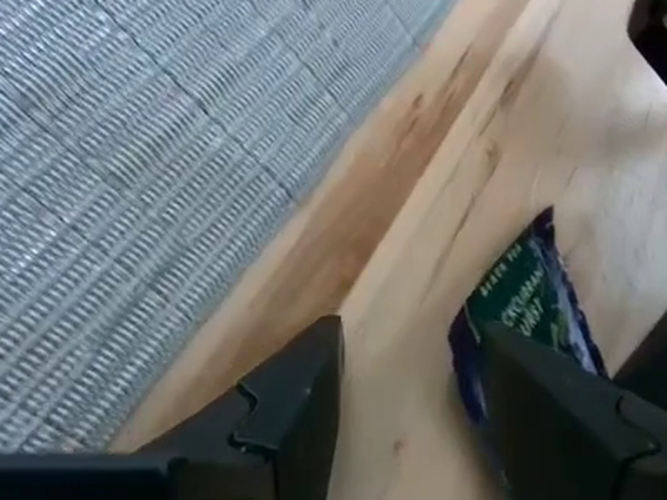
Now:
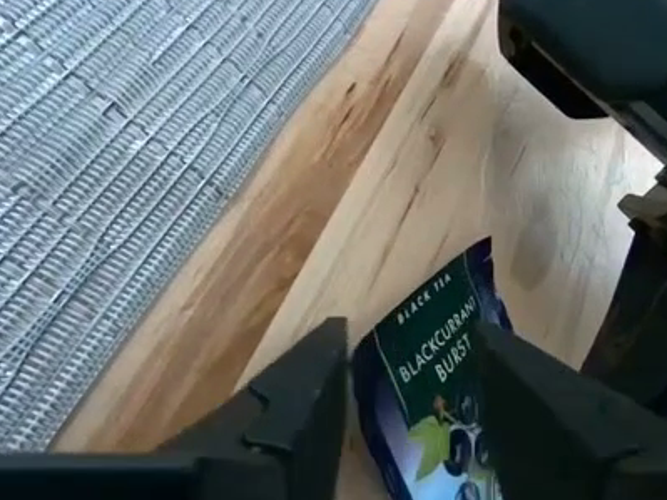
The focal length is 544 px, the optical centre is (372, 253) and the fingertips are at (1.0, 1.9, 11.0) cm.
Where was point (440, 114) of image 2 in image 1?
[498, 130]
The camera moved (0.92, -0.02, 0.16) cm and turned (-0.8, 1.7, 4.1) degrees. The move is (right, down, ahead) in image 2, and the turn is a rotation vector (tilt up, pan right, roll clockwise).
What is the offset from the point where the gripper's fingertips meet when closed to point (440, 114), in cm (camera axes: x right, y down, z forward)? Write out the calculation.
In image 1: (498, 130)
Lens distortion: small
With the camera's turn undone = (498, 130) rotated by (0.8, -1.7, -4.1) degrees = (472, 115)
Disparity in x = 472 − 440 = 32 px
Pixels from centre = 472 − 372 = 100 px
Depth = (focal length × move right − pixels from centre × move ahead) / disparity = (544 × 0.92 − 100 × 0.16) / 32 = (500.48 − 16) / 32 = 484.48 / 32 = 15.1 cm
Right of the camera = (x − centre x) × depth / focal length = (440 − 372) × 15.1 / 544 = 1.9 cm
Down from the camera = (y − centre y) × depth / focal length = (114 − 253) × 15.1 / 544 = -3.9 cm
Offset = (right, down, depth) − fingertips = (1.9, -3.9, 15.1) − (1.0, 1.9, 11.0) = (0.9, -5.8, 4.1) cm
If I closed now, would that point be between the fingertips? no
